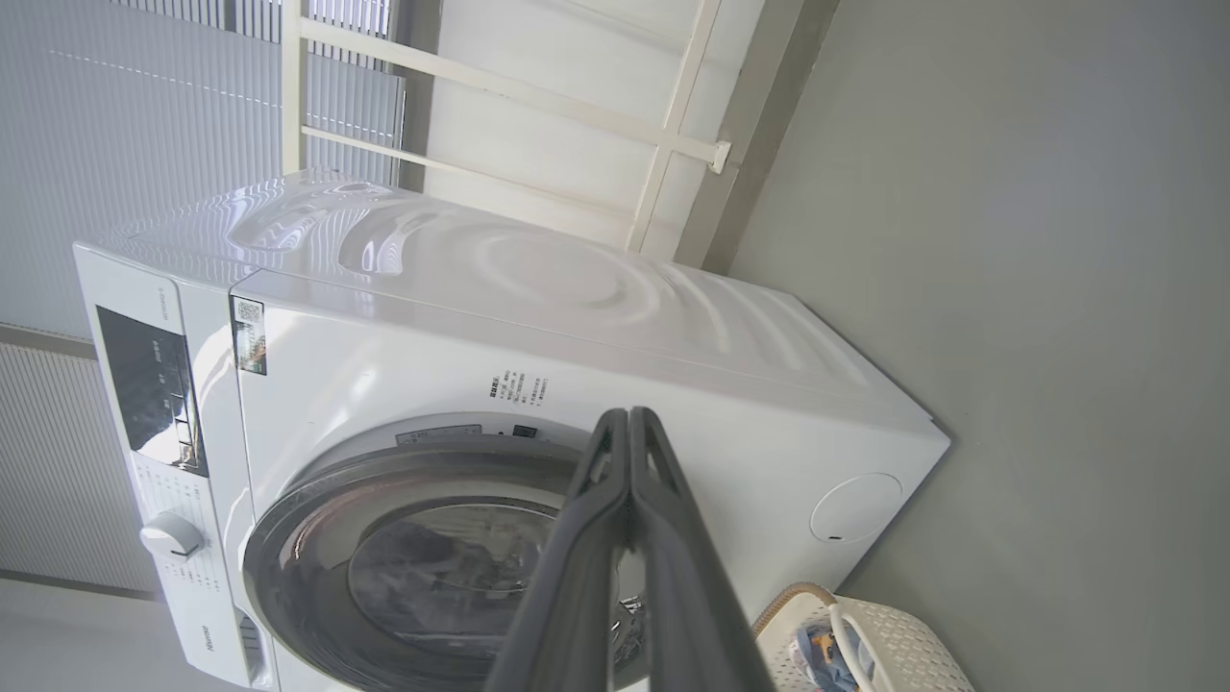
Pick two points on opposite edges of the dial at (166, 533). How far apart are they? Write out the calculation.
True span: about 4.8 cm
Opposite edges: (152, 519), (188, 555)
Span in the image = sqrt((188 - 152)^2 + (555 - 519)^2) = 51 px
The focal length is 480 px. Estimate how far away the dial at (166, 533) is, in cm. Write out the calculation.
Distance from the camera = focal length * true span / span in the image = 480 * 4.8 / 51 = 45.2 cm
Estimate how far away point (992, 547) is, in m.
0.44
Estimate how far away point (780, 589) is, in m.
0.55
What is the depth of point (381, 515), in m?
0.43
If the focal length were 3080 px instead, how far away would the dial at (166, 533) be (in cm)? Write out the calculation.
Distance from the camera = focal length * true span / span in the image = 3080 * 4.8 / 51 = 289.9 cm
